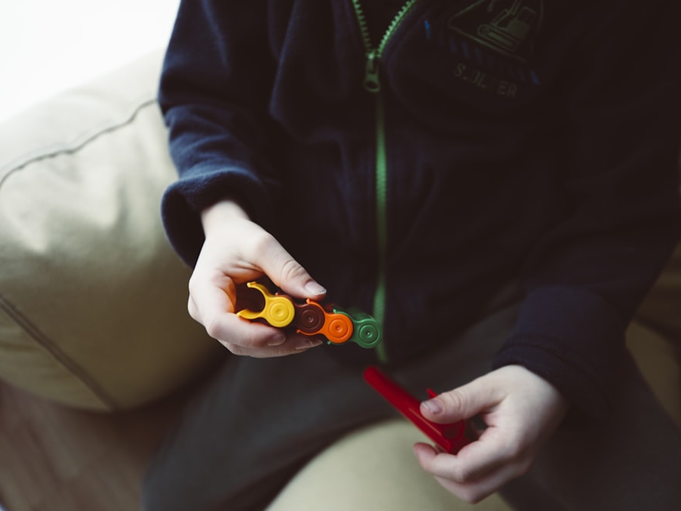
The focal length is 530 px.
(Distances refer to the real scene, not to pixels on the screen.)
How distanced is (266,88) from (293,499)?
436 millimetres

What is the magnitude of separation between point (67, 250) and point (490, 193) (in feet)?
1.39

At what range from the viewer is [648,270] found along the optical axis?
519 mm

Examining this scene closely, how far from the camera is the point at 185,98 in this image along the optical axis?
51cm

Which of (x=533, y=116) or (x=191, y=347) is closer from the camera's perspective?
(x=533, y=116)

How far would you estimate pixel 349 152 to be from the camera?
19.9 inches

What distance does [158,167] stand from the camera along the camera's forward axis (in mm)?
563

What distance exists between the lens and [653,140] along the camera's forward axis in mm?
496

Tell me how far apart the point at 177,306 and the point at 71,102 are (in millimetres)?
251

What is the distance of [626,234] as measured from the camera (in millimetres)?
527

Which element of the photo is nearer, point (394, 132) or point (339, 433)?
point (394, 132)

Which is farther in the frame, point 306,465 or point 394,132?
point 306,465

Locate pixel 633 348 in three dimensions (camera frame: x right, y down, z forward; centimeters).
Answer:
(37, 12, 67)

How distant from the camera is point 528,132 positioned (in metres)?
0.53

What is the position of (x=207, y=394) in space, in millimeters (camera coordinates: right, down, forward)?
(-169, 177, 674)

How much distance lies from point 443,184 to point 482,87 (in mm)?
93

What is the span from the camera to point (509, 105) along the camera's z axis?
50 cm

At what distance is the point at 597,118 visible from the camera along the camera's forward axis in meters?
0.50

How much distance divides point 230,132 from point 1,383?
588mm

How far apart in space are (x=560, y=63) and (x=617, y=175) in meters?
0.12

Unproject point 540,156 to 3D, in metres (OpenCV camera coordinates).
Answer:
(0.21, -0.10, 0.56)
